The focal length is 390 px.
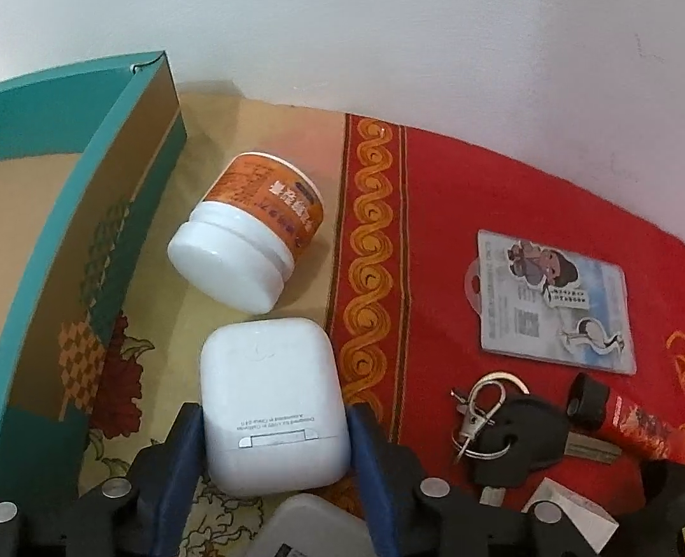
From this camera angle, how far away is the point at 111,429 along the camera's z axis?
11.3 centimetres

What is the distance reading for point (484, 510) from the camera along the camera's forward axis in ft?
0.221

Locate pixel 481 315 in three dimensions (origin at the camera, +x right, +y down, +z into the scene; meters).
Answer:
(0.055, 0.014, 0.147)

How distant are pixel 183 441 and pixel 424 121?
0.583 feet

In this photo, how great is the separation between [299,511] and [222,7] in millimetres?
204

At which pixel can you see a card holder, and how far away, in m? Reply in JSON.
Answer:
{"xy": [554, 302], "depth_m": 0.153}

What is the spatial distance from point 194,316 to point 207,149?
0.087 metres

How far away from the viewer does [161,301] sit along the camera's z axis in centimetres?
13.8

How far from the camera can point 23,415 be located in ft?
0.239

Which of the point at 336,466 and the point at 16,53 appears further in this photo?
the point at 16,53

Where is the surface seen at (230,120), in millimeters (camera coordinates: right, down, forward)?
(-55, -83, 186)

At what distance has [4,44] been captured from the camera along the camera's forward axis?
153 millimetres

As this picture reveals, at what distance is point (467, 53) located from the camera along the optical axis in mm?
149

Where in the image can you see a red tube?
[640, 433]

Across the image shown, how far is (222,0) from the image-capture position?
14.4 centimetres

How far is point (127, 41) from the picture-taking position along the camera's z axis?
0.164 m

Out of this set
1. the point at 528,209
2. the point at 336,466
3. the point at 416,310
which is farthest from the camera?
the point at 528,209

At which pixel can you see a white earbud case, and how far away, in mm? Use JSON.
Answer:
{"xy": [271, 394], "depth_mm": 104}

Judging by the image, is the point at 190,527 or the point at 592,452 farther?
the point at 592,452

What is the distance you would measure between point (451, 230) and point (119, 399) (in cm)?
14.8

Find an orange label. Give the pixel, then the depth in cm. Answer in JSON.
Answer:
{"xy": [270, 197], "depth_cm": 11.7}

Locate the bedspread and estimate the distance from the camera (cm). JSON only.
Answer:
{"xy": [469, 171], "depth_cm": 18.2}
